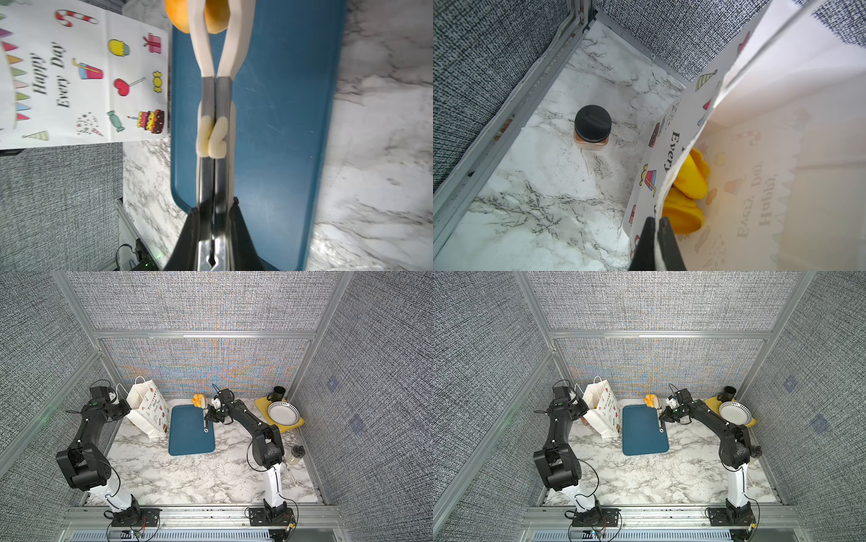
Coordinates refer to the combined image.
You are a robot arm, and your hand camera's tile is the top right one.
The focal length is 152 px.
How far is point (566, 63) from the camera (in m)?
0.283
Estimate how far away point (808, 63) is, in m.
0.106
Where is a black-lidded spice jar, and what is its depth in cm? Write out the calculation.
Pixel: (592, 126)
Endpoints: (574, 121), (610, 129)
Apparent size = √((610 − 574)² + (129 − 121)²) = 37 px
True size ≈ 4.2 cm
Depth = focal length × true size ÷ apparent size = 152 × 4.2 ÷ 37 = 17.3 cm
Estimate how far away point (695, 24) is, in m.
0.314
